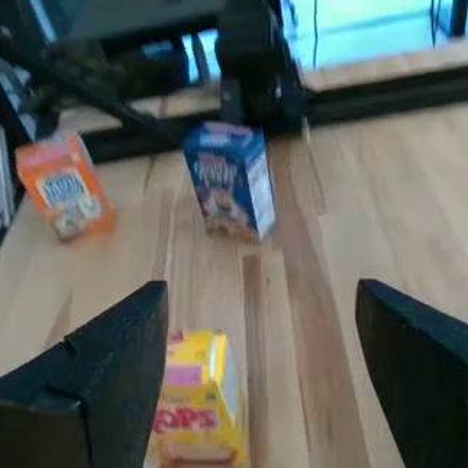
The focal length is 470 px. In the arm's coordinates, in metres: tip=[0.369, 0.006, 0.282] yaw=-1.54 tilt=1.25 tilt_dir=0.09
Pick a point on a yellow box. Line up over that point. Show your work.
Yellow box: pixel (196, 435)
Spot straight below the gripper: below the picture
Offset right in the picture: about -0.075 m
Offset up in the picture: about 0.083 m
Picture right, in the arm's axes = (cos(yaw), sin(yaw)) = (cos(-1.54), sin(-1.54)) = (0.031, -1.000)
Picture up, in the arm's axes = (-sin(yaw), cos(yaw)) = (1.000, 0.031)
Move = offset right * picture right + offset up * picture up = -0.075 * (0.031, -1.000) + 0.083 * (1.000, 0.031) = (0.081, 0.078) m
Target = tip + move = (0.369, 0.006) + (0.081, 0.078) = (0.450, 0.084) m
Length of the move = sqrt(0.081^2 + 0.078^2) = 0.112 m
Lined up before moving (within 0.02 m)? 0.112 >= 0.02, so no
